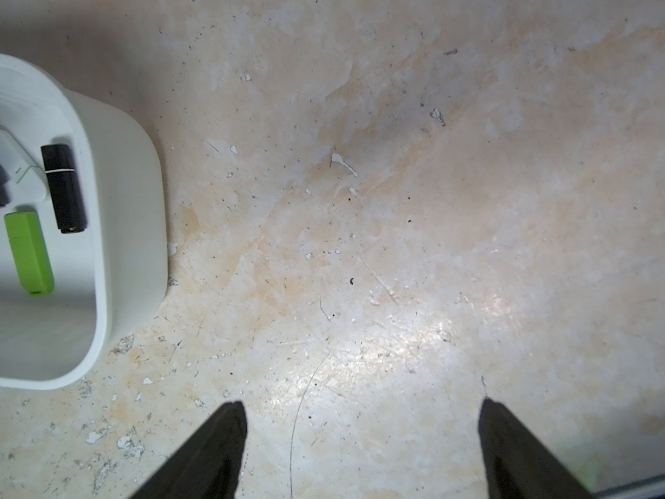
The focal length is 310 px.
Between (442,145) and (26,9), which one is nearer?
(442,145)

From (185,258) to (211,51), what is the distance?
130mm

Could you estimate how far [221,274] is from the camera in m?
0.228

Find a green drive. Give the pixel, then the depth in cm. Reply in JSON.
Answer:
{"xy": [29, 254], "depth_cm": 23.9}

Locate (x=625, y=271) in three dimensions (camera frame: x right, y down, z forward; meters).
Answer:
(0.179, 0.013, 0.183)

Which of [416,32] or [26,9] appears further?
[26,9]

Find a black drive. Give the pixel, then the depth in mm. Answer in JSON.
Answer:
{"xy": [64, 189], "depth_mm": 224}

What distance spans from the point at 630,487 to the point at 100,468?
40.4 centimetres

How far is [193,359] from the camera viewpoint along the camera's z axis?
24.4 cm

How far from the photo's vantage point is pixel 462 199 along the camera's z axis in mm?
192

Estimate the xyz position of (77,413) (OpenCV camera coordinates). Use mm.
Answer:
(-211, 126, 272)

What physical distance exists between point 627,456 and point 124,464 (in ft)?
1.242

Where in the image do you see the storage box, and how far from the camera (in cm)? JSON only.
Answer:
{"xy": [131, 221], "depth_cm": 18.4}

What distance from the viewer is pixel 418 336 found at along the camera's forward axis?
0.694 feet

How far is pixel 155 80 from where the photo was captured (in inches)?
8.35

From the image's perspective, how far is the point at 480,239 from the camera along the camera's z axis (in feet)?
0.637

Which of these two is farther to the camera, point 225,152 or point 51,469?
point 51,469

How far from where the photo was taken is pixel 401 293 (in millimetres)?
208

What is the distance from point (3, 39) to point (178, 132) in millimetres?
138

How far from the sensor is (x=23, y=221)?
0.772ft
